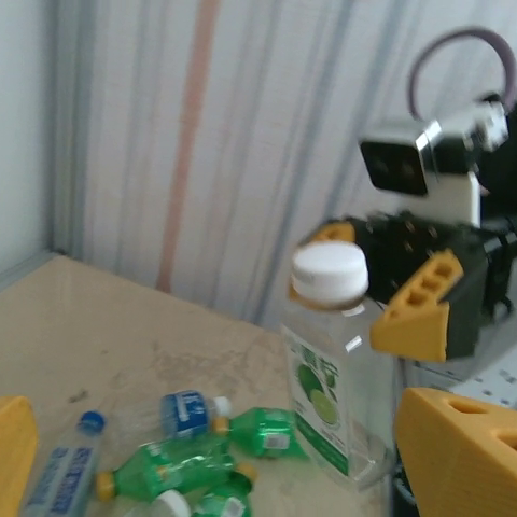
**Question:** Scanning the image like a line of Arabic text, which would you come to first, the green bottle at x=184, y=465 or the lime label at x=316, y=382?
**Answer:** the lime label

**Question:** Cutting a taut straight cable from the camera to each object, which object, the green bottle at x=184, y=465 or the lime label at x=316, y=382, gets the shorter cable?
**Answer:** the lime label

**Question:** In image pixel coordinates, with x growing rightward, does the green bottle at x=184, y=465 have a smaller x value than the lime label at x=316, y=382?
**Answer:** yes

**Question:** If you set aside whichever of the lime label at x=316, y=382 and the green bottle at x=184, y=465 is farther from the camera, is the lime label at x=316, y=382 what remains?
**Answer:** yes

